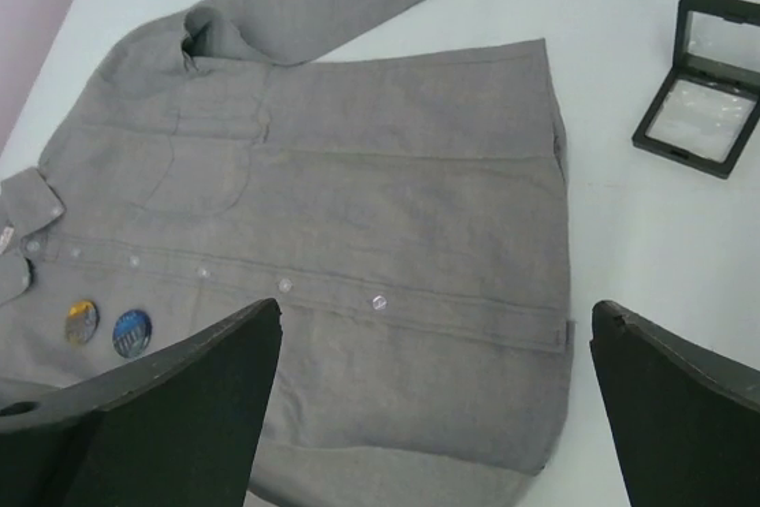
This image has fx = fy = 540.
<question>In a left-right mirrored copy of this photo, which side shows the black-framed case @ (740, 79), left or right?</question>
<answer>left</answer>
<question>If a curtain were drawn across the photo starting from the left edge, would the garment @ (223, 171) be hidden before the centre is?</question>
<answer>yes</answer>
